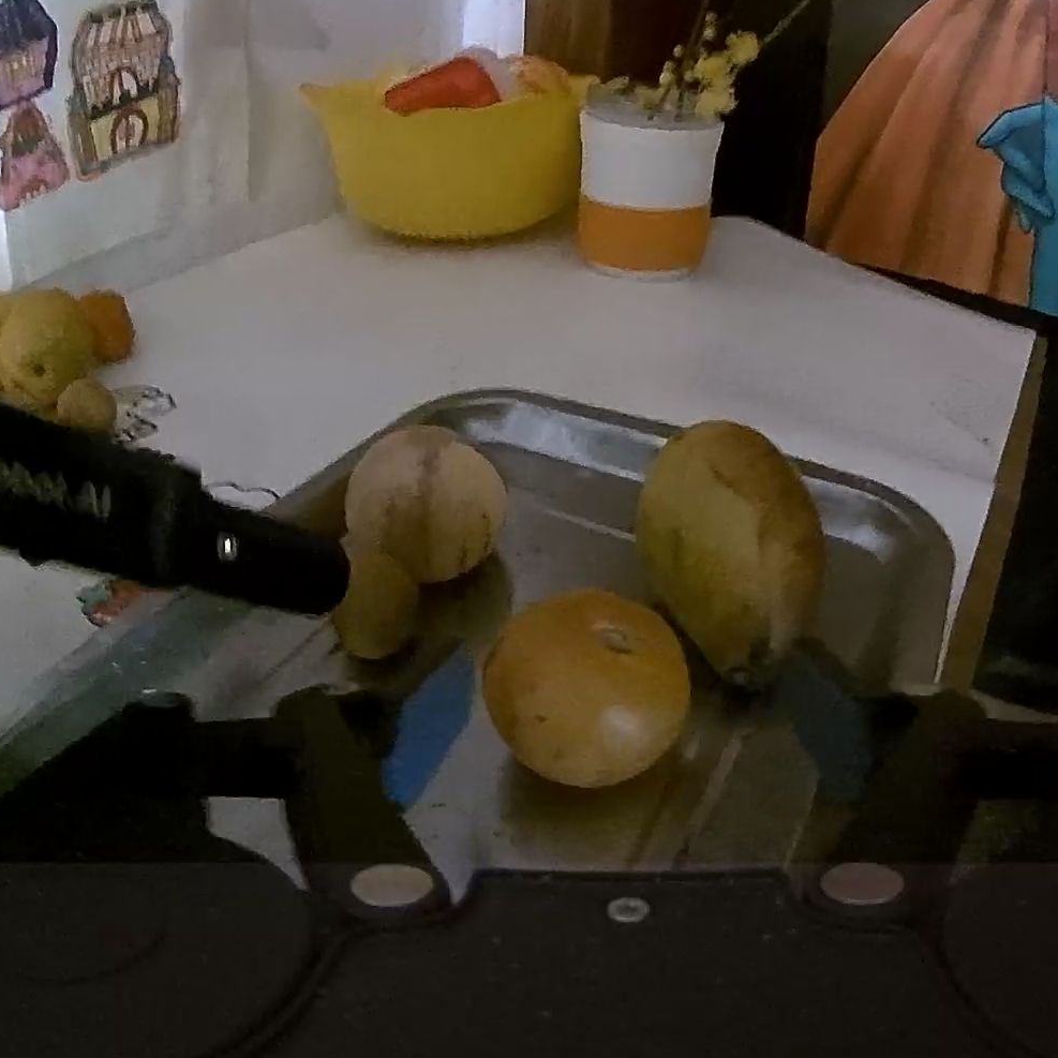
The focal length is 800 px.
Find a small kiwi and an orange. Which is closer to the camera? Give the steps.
Small kiwi: pixel (380, 602), depth ~ 20.8 cm
Orange: pixel (585, 685), depth ~ 16.2 cm
Compare the depths: 16.2 < 20.8
Closer to the camera: orange
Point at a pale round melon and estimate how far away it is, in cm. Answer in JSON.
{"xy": [425, 501], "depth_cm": 22.1}
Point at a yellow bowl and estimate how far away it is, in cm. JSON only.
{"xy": [449, 163], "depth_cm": 44.1}
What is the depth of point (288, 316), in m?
0.405
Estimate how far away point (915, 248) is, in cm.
75.6
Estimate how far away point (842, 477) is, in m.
0.273
